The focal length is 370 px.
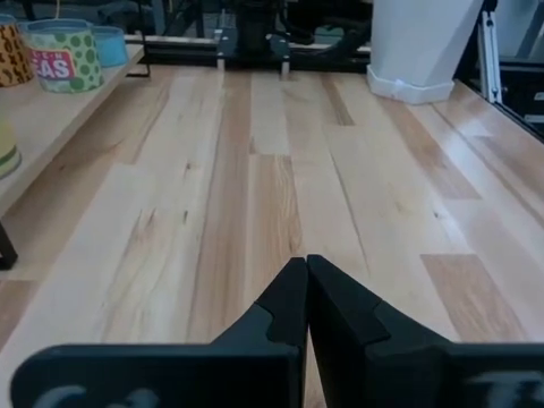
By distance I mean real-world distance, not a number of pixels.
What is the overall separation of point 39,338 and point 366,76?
0.584 metres

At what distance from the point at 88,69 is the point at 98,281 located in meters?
0.244

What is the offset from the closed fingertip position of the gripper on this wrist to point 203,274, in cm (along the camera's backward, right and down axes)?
(-14.0, -5.7, 2.8)

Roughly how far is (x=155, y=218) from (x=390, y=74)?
0.406 metres

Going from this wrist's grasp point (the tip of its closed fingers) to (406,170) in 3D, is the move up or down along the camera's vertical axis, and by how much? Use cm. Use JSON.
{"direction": "up", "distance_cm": 5.5}

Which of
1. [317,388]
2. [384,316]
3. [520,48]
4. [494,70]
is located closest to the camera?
[384,316]

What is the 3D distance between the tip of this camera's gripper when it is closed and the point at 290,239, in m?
0.175

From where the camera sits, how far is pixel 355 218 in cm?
31.0

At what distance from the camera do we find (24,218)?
0.936ft

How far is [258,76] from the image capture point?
0.588 meters

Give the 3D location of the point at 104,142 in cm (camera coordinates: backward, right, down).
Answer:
(-39.0, -17.8, -6.6)

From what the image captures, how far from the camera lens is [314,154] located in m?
0.393

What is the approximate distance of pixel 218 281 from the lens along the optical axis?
0.246 metres

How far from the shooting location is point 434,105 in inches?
20.91

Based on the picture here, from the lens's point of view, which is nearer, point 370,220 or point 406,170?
point 370,220

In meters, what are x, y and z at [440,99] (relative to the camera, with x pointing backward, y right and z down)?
(-0.541, 0.248, -0.154)

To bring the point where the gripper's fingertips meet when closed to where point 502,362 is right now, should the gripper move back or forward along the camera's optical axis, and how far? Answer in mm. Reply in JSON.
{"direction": "back", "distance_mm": 74}

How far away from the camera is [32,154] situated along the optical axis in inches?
10.91

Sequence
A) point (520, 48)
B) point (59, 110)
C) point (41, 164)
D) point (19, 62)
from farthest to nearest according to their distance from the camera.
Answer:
1. point (520, 48)
2. point (19, 62)
3. point (59, 110)
4. point (41, 164)

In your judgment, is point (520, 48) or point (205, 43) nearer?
point (205, 43)

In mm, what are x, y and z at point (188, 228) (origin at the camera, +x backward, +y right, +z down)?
(-288, -65, 19)

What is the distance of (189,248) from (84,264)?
2.83 inches

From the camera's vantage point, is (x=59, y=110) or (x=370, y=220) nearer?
(x=370, y=220)

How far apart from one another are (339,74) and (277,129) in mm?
252

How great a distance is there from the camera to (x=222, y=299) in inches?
9.24

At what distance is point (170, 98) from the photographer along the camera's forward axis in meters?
0.498

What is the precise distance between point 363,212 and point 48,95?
330 millimetres
